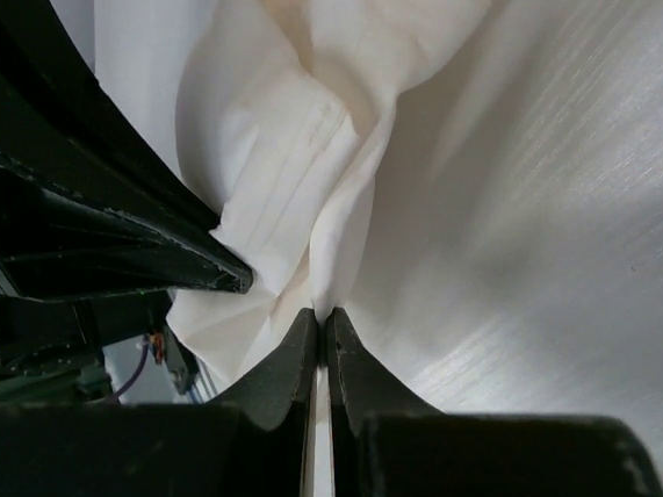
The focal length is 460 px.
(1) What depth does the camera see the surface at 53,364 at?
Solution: 40.3 centimeters
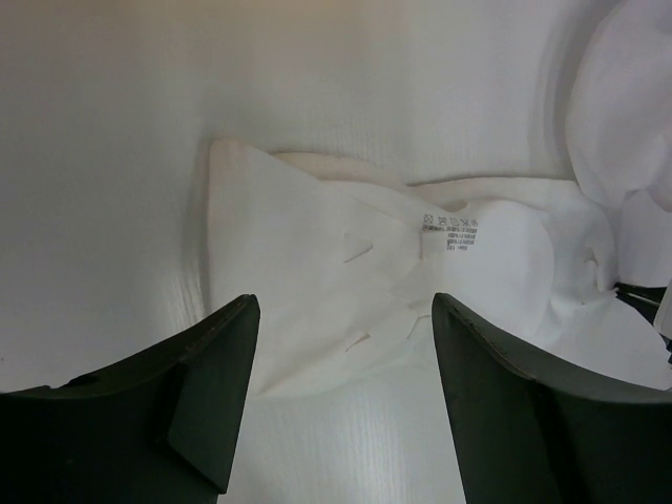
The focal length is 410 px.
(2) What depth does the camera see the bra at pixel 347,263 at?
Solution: 23.6 centimeters
